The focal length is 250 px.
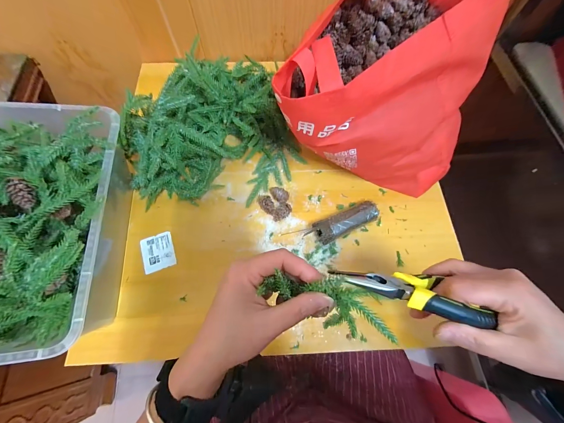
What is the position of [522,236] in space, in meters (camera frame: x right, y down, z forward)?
(0.528, 0.056, 0.549)

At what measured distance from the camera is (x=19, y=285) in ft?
0.740

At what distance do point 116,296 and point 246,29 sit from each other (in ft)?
1.835

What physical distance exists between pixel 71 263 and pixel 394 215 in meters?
0.448

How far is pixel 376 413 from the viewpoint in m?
0.360

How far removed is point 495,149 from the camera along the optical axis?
604 millimetres

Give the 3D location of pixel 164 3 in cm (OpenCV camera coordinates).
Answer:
(-22.4, -39.7, 47.7)

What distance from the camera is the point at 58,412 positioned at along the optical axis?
1.831 feet

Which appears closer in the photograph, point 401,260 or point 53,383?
point 401,260

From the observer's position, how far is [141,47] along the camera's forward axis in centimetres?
55.4

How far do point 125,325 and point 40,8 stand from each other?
0.614m

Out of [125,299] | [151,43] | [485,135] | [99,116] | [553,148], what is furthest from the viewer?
[485,135]

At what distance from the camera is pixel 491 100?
60.8 cm

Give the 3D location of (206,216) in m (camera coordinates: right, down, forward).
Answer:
(-0.129, 0.008, 0.428)

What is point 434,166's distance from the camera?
42.1cm

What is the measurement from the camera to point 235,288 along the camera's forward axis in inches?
7.42

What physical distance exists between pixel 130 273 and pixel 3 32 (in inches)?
22.85

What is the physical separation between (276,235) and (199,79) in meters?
0.282

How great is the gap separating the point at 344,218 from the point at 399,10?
35.4 centimetres

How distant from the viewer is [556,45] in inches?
21.55

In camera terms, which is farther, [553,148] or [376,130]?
[553,148]

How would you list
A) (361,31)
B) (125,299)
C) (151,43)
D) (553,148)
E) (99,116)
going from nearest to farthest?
1. (99,116)
2. (125,299)
3. (361,31)
4. (553,148)
5. (151,43)

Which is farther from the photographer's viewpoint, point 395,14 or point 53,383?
point 53,383
